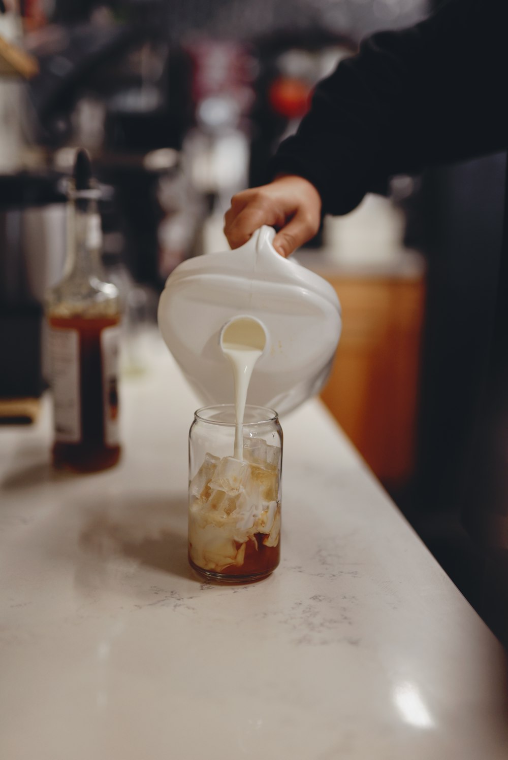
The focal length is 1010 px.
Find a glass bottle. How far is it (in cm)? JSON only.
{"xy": [84, 340], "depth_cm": 92.9}
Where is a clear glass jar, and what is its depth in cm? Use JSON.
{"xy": [234, 494], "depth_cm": 73.5}
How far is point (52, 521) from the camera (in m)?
0.842
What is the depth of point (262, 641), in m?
0.675
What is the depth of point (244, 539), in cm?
73.4
